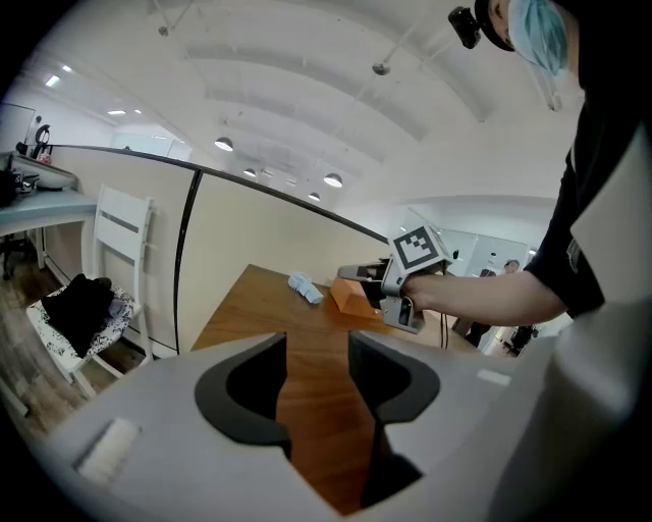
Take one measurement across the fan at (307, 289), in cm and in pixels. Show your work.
True size: about 12.7 cm
Edge pixels: (290, 275), (321, 301)
Apparent size = sqrt((321 - 290)^2 + (301 - 275)^2) = 40 px
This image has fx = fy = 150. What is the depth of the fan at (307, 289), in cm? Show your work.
Distance = focal length * true size / apparent size = 150 * 12.7 / 40 = 47.6 cm
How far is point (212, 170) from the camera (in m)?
0.42
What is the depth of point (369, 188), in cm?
431.7
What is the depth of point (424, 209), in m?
3.41
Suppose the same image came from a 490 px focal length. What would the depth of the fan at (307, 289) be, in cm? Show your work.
Distance = focal length * true size / apparent size = 490 * 12.7 / 40 = 155.6 cm
